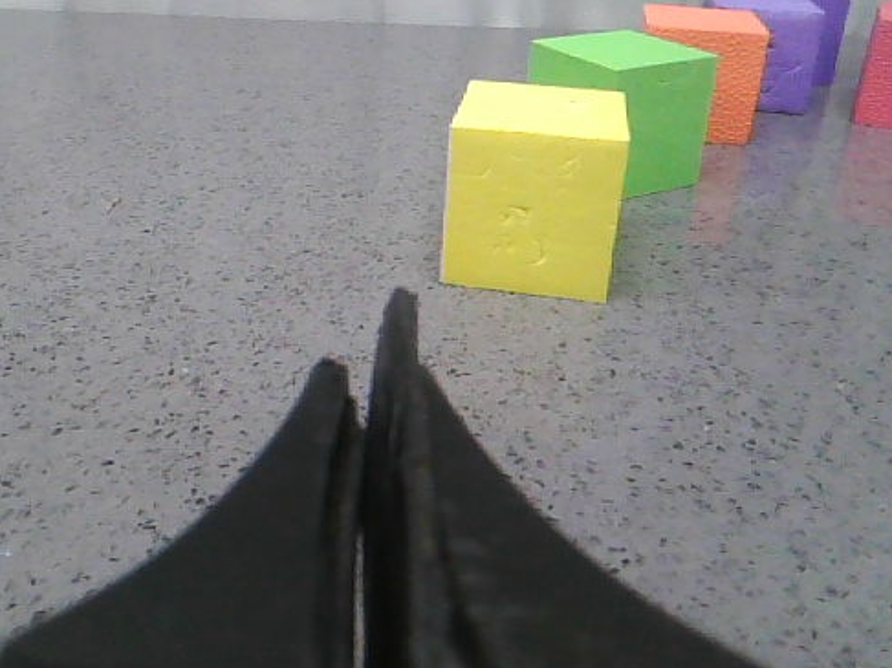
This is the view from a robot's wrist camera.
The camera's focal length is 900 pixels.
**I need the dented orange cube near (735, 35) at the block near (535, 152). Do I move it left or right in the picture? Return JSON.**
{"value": "left"}

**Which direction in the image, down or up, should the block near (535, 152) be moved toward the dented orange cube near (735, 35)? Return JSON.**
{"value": "up"}

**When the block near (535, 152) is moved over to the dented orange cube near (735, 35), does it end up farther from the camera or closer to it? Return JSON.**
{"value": "farther"}

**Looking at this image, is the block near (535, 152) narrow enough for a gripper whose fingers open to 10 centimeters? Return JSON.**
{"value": true}

